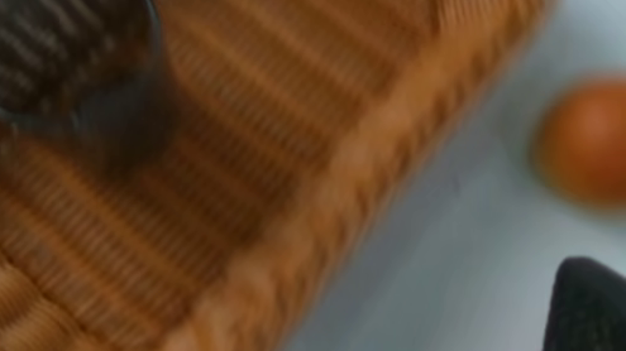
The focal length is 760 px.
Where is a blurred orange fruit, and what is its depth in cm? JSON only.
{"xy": [587, 140], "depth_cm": 32.3}
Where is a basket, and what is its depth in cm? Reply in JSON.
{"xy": [411, 100], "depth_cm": 31.5}
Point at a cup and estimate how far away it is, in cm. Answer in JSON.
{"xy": [63, 42], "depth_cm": 36.8}
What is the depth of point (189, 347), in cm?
31.0
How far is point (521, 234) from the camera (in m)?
0.351
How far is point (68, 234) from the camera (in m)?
0.358
